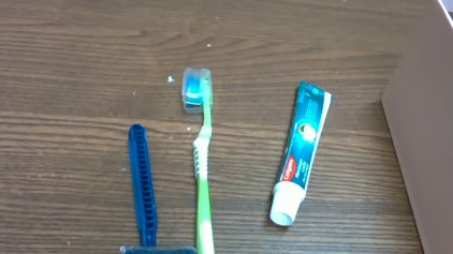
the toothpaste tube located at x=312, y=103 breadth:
2.0 cm
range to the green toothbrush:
27.9 cm
